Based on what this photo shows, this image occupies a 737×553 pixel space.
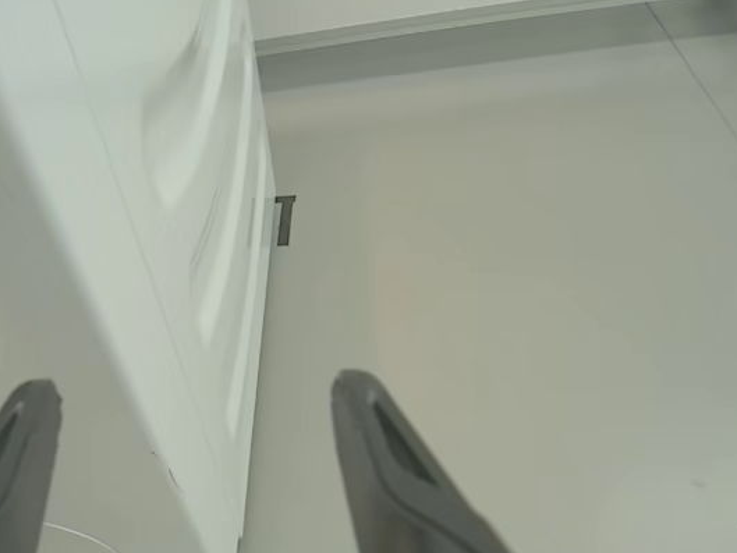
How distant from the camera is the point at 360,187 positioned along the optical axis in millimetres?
758

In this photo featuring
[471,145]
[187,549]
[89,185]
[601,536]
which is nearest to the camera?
[89,185]

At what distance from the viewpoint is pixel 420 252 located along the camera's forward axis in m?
0.678

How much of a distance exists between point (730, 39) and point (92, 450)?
0.888 m

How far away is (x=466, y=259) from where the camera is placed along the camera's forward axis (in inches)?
26.34

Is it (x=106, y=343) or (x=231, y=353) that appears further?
(x=231, y=353)

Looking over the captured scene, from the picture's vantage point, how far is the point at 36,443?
0.083 m

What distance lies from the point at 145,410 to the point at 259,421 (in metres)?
0.274

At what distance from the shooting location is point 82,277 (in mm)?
216

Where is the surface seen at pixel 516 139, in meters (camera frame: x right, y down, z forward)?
(0.151, -0.146, 0.800)

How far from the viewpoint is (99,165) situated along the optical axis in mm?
231

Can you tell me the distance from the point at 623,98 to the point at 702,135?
0.318 feet

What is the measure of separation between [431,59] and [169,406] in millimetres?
737

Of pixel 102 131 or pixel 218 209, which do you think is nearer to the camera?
pixel 102 131

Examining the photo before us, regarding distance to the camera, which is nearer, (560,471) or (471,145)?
(560,471)

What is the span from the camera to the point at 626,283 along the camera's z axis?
642 millimetres

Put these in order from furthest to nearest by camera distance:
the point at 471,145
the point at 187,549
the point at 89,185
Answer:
the point at 471,145 → the point at 187,549 → the point at 89,185

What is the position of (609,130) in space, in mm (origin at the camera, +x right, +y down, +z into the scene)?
(243, -152, 803)

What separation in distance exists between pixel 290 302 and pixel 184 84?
1.026 ft

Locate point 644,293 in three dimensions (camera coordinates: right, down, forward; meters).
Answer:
(0.219, 0.014, 0.634)

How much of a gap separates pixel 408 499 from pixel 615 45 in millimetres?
936

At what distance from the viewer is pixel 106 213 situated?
23.5cm

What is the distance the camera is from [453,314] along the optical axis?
2.043ft
